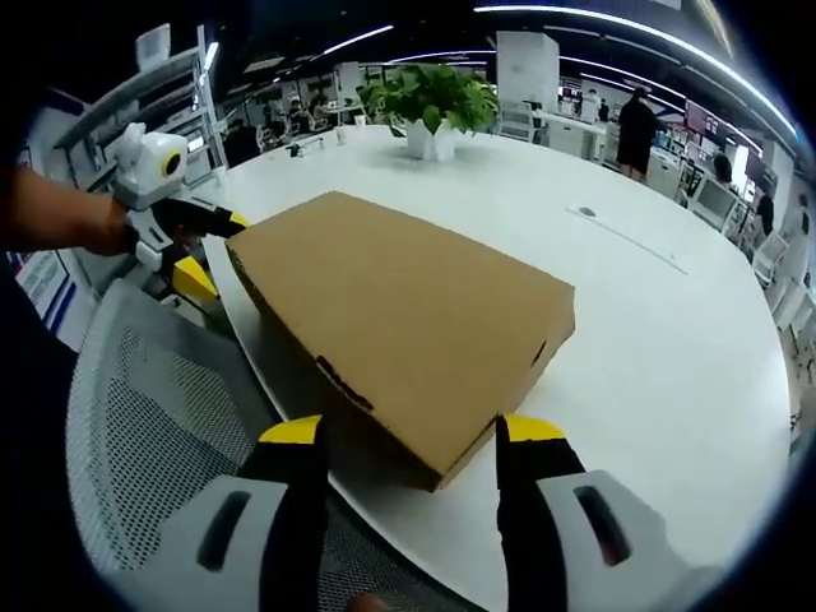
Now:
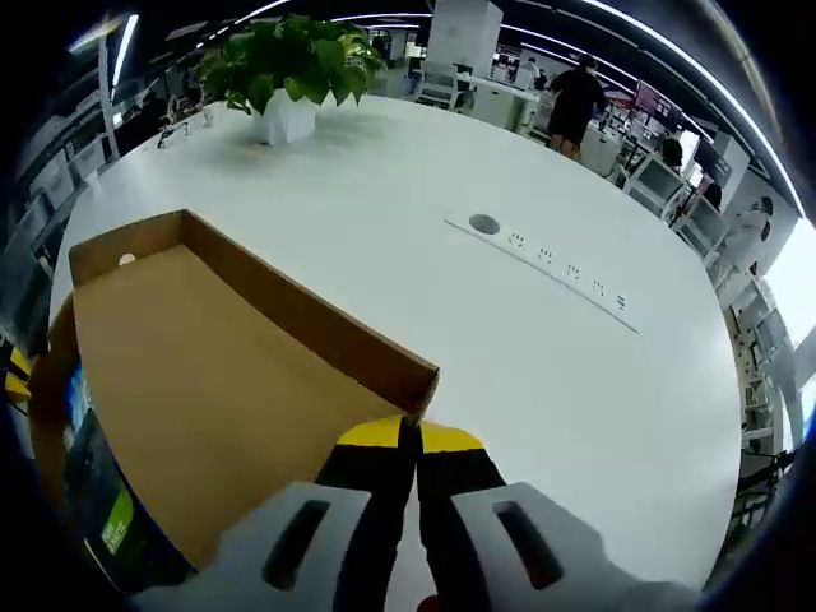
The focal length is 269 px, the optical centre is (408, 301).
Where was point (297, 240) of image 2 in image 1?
[487, 207]
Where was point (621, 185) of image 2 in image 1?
[685, 206]
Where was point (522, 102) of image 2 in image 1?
[591, 136]
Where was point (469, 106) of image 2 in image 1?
[545, 143]
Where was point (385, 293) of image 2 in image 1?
[547, 232]
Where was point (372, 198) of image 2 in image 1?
[520, 194]
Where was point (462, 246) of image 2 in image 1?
[578, 219]
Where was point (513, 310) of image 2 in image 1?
[611, 246]
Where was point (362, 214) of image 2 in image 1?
[519, 200]
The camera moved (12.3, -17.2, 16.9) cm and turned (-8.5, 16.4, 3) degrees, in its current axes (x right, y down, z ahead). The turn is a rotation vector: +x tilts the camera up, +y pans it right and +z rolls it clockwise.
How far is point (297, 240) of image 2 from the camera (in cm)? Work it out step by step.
Same point in image 1: (487, 207)
Lens distortion: too large to triangulate
Estimated depth ≈ 26.9 cm
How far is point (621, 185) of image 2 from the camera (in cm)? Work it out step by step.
Same point in image 1: (685, 206)
Lens distortion: too large to triangulate
Estimated depth ≈ 155.7 cm
